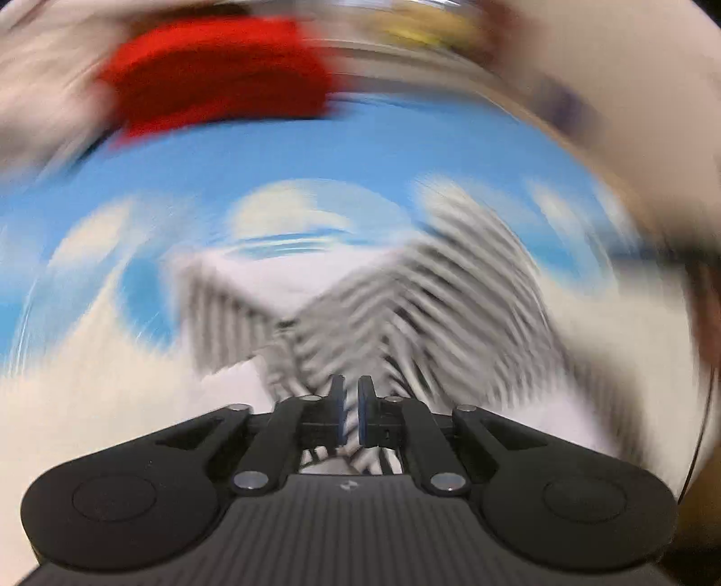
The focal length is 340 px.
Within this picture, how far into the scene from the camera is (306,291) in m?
0.373

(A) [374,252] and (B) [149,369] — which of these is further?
(A) [374,252]

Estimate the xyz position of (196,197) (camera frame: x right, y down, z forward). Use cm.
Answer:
(-24.2, -16.2, 46.4)

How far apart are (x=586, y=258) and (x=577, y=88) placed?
121.2 centimetres

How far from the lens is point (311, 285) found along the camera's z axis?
37.9 cm

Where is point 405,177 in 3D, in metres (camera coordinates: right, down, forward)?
(0.099, -0.232, 0.596)

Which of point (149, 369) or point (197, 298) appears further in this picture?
point (197, 298)

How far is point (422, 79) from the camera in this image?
1139 mm

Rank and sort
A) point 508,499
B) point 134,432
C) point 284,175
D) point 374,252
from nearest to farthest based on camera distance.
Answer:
1. point 508,499
2. point 134,432
3. point 374,252
4. point 284,175

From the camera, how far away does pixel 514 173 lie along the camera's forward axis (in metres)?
0.737

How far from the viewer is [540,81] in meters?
1.132

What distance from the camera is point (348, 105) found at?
83.9 centimetres

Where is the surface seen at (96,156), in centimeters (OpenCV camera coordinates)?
(-56.0, -31.7, 52.4)

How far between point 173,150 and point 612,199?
3.944ft

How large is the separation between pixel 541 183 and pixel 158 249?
85.3 cm

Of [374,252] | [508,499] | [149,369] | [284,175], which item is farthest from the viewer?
[284,175]

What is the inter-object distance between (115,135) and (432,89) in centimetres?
114.7

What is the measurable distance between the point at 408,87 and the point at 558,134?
1.999 ft

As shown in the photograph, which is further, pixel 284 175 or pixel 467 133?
pixel 467 133

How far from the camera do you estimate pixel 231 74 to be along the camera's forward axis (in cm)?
54.2

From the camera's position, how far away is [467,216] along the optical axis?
545mm

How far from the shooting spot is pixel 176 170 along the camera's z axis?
511 millimetres

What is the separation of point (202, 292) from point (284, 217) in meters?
0.170
